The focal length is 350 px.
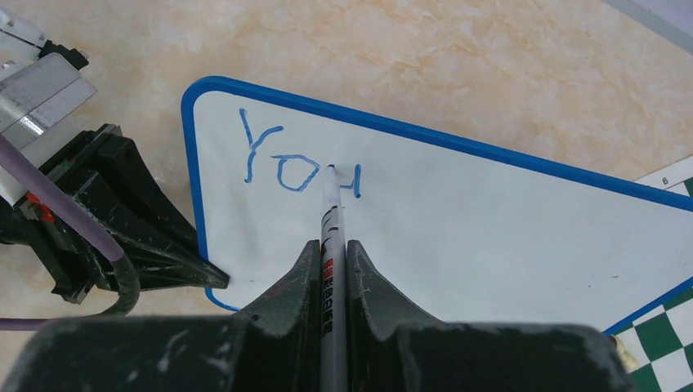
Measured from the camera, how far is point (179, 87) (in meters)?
0.331

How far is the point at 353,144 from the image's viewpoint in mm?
167

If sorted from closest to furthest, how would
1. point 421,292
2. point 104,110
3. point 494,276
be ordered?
point 494,276 < point 421,292 < point 104,110

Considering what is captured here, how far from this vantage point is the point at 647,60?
367mm

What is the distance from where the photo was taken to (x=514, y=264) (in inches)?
8.32

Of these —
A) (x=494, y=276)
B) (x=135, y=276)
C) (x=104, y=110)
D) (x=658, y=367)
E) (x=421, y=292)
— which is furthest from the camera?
(x=658, y=367)

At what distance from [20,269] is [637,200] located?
0.456 meters

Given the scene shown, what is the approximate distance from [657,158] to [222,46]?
45.3cm

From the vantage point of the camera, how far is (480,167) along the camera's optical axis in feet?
0.546

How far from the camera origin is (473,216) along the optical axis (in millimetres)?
189

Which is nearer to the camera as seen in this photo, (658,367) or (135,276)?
(135,276)

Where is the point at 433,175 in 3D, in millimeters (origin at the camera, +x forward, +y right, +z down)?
(174, 43, -11)

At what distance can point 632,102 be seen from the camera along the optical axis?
0.363 meters

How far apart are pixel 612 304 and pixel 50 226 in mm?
342

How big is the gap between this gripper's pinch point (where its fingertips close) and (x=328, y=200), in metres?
0.023

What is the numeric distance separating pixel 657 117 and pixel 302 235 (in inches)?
15.52

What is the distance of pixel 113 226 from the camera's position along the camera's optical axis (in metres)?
0.207

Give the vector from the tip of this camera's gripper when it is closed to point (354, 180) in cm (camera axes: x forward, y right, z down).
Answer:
(3.4, 0.8, -3.0)

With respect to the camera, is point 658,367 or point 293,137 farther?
point 658,367

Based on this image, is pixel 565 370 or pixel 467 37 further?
pixel 467 37

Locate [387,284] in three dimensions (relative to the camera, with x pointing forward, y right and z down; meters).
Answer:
(0.095, 0.011, 0.023)

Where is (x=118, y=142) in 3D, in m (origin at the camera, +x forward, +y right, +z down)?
(0.218, -0.142, -0.035)

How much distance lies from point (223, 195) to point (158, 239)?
0.065 meters

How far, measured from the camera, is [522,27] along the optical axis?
36.0 cm

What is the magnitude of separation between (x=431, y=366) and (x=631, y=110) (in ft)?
1.478

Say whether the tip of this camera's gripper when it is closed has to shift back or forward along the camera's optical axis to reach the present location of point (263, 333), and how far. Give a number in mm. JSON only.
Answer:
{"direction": "back", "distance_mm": 112}

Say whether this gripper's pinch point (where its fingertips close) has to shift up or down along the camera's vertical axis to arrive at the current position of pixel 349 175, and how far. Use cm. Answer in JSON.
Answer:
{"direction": "up", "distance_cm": 3.2}
